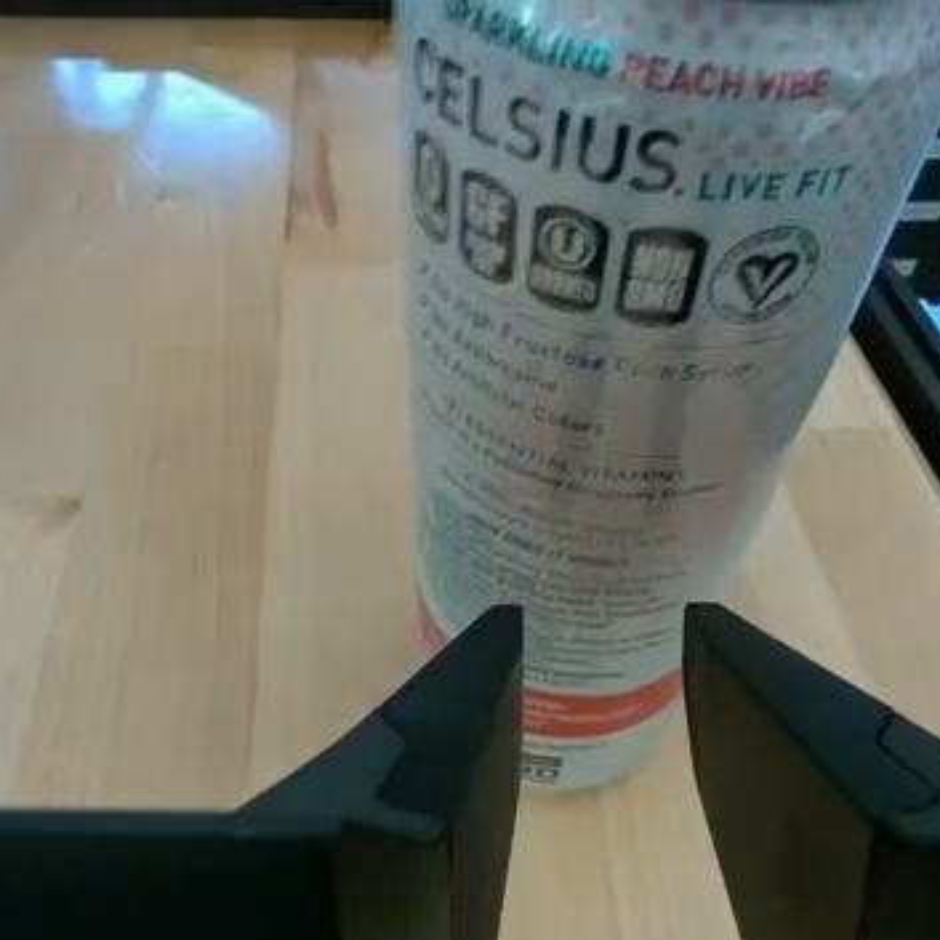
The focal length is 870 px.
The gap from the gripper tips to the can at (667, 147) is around 2.3 in.
